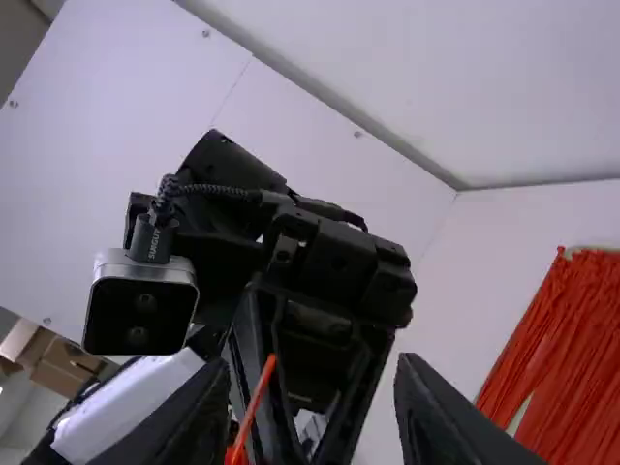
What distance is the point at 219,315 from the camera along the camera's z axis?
18.8 centimetres

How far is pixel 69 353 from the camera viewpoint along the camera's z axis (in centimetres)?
246.4

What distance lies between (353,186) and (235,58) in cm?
39.8

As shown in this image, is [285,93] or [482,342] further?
[285,93]

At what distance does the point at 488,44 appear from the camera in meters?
0.500

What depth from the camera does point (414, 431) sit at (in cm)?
8.1

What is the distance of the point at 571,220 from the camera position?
23.39 inches

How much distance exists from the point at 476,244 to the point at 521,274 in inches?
6.57

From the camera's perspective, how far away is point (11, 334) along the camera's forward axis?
7.991 feet

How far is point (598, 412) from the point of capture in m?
0.408

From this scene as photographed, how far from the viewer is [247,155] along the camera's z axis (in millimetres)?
237

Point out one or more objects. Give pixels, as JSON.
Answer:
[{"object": "tie", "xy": [256, 397]}]

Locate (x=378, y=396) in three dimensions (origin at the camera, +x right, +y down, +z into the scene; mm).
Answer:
(142, 340, 805)

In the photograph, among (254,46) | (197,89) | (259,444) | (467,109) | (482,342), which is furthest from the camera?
(254,46)

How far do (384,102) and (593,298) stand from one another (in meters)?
0.533

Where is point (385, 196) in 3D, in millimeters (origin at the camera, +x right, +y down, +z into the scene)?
(182, -101, 942)

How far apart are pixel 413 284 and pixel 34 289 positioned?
3.015 ft

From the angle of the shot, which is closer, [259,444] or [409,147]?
[259,444]
